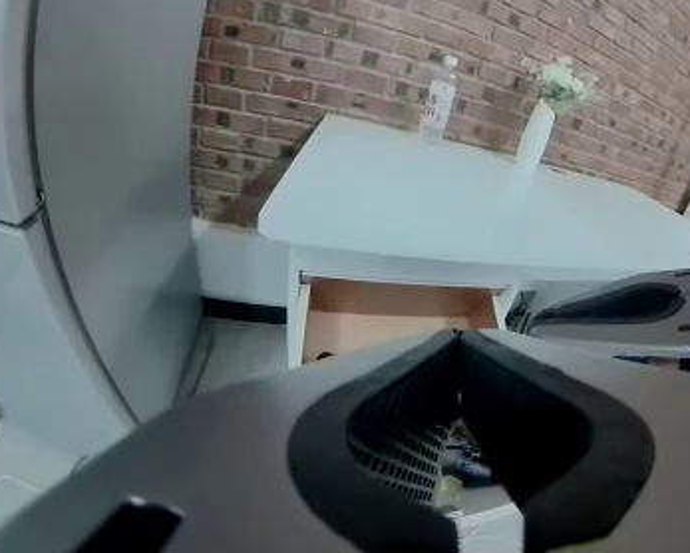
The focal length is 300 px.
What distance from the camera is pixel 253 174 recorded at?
0.852 metres

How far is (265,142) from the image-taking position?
0.791 metres

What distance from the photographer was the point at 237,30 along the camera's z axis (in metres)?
0.608

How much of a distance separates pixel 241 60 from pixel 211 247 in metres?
0.541

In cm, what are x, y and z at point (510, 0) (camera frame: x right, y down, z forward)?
(39.3, -72.6, 48.9)

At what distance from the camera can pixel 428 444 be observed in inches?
3.77

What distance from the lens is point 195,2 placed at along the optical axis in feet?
1.589

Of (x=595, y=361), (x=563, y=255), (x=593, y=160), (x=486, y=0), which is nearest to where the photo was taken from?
(x=595, y=361)

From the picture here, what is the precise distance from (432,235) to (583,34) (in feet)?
2.981

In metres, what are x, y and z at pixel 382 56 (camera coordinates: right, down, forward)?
(0.062, -0.547, 0.631)

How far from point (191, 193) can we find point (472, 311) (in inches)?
32.94

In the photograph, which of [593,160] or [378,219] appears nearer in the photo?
[378,219]

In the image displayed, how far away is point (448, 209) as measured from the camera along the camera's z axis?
0.384 meters

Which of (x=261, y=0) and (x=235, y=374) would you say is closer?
(x=261, y=0)

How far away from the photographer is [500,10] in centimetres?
51.3

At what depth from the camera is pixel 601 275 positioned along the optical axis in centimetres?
33.1

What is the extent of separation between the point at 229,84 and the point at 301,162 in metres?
0.484

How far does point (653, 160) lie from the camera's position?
756 millimetres

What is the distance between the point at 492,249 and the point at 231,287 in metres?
0.913

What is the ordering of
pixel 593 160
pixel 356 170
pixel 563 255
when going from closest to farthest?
pixel 563 255
pixel 356 170
pixel 593 160

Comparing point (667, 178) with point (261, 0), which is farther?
point (667, 178)

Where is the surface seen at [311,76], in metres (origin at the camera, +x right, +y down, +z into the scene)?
(-0.117, -0.490, 0.676)
